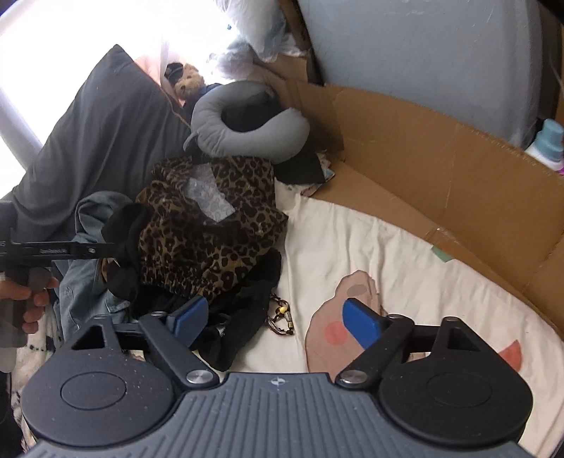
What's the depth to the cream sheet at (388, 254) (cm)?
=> Maybe 44 cm.
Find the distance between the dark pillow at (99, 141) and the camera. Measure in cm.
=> Looks like 53 cm.
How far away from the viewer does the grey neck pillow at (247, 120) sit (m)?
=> Somewhere near 0.62 m.
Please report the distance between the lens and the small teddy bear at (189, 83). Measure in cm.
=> 61 cm.
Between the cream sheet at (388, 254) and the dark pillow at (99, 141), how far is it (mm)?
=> Just about 709 mm.
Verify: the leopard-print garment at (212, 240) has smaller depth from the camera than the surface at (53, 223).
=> Yes
